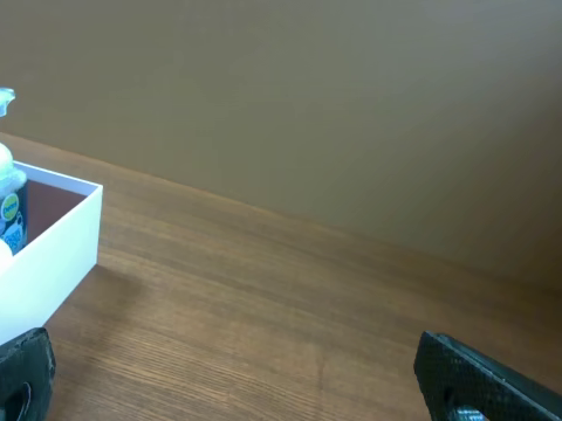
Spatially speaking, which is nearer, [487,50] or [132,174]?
[487,50]

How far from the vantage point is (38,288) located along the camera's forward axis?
10.71 inches

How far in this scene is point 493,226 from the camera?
0.631 meters

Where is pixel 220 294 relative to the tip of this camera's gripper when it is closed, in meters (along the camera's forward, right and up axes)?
(0.313, -0.057, -0.056)

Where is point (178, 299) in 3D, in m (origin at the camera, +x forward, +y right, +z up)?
(0.379, -0.105, -0.091)

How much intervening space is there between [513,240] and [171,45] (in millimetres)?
611

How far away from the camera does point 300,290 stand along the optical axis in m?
0.458

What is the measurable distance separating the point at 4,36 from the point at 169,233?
416 millimetres

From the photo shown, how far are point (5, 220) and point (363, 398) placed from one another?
33.9cm

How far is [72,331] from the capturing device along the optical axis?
0.304 m

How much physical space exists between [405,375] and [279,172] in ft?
1.127

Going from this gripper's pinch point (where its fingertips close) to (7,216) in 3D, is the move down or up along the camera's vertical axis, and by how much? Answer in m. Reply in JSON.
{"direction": "up", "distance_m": 0.029}

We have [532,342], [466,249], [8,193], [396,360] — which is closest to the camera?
[8,193]

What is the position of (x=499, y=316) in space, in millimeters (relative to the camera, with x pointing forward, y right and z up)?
(545, 295, -144)

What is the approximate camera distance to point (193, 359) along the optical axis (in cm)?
32.0

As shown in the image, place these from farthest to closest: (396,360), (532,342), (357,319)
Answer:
(532,342)
(357,319)
(396,360)

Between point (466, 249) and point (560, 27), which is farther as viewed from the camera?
point (466, 249)

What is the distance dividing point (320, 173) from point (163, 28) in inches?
12.51

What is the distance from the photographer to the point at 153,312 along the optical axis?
0.352 m

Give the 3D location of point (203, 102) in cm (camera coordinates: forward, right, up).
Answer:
(57.2, -12.0, 16.6)

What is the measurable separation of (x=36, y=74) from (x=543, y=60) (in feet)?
2.401

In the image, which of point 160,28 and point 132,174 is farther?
point 132,174

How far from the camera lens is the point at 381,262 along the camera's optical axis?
583mm

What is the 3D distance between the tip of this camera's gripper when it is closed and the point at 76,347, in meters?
0.263

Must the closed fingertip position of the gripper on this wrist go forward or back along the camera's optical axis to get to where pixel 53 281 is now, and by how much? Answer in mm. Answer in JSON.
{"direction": "forward", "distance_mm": 202}

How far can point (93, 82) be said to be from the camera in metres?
0.567

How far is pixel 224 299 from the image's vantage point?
1.315 feet
